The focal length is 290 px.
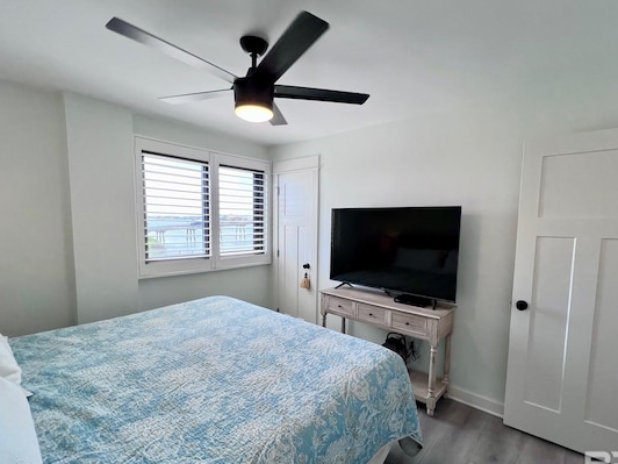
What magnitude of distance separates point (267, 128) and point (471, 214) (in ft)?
7.15

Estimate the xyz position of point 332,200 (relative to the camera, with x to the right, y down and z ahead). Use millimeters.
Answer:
(286, -345, 3318)

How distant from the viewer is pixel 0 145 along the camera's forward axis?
7.85ft

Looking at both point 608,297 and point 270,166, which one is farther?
point 270,166

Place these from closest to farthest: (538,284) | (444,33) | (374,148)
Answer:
(444,33)
(538,284)
(374,148)

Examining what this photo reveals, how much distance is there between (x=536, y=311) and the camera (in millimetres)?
1904

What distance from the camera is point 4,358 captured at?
132cm

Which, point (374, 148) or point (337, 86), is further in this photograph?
point (374, 148)

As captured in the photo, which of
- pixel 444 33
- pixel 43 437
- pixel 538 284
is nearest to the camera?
pixel 43 437

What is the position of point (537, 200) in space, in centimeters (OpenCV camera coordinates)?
(159, -21, 192)

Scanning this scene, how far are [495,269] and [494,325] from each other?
45 cm

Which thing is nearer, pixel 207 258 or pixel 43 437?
pixel 43 437

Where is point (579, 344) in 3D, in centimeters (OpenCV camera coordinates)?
(178, 74, 174)

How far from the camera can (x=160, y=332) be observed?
2.02 m

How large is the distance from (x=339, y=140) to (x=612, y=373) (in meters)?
2.93

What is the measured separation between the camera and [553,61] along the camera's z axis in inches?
67.0

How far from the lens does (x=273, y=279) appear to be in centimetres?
405

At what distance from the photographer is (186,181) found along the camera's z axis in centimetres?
327

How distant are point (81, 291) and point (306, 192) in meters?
2.34

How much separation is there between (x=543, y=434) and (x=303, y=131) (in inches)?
131

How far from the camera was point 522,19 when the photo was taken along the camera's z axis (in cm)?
138

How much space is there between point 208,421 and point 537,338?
215 centimetres

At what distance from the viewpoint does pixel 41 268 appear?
253 centimetres
